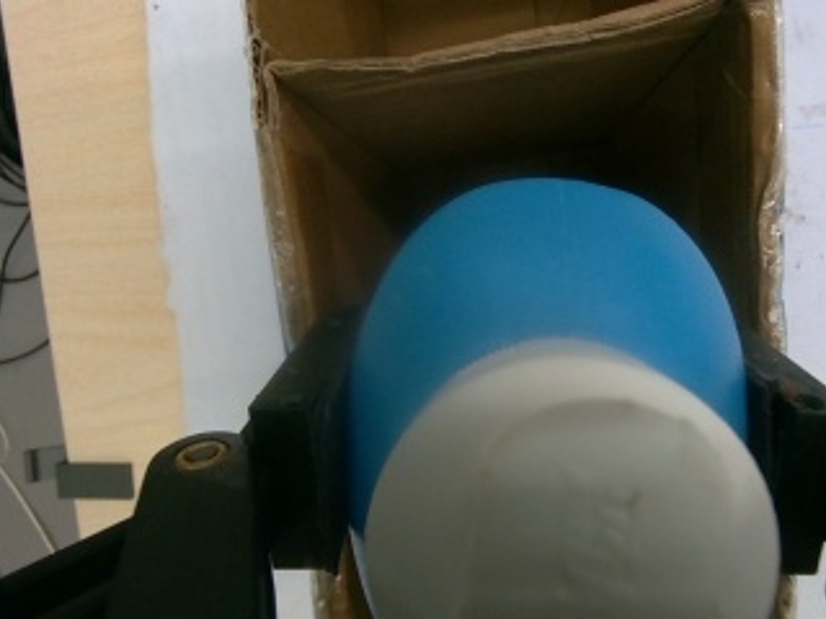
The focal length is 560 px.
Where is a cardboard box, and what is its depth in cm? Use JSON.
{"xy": [432, 96], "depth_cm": 12.8}
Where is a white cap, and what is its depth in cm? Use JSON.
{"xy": [571, 501], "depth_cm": 5.6}
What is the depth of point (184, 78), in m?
0.271
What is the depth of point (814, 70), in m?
0.257
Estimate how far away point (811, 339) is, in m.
0.266
